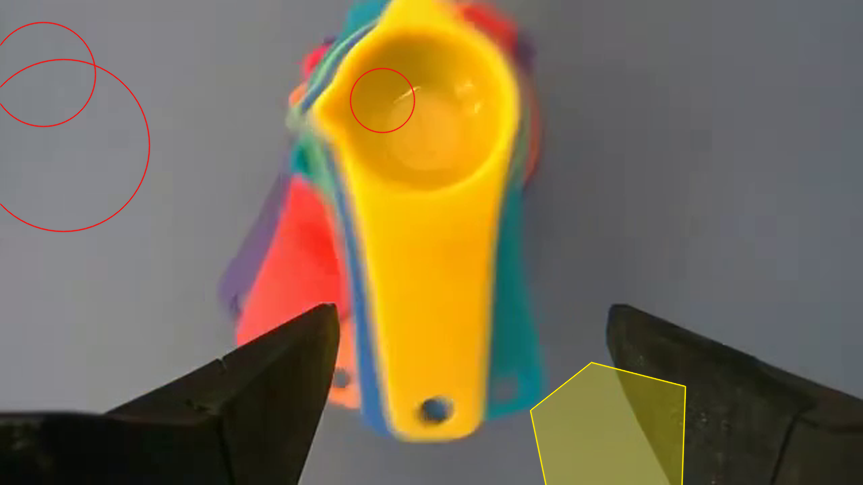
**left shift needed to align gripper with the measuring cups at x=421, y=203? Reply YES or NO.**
YES

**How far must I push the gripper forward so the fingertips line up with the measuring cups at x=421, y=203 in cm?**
Around 1.0 cm

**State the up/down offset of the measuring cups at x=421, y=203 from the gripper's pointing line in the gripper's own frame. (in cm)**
Up by 2.8 cm

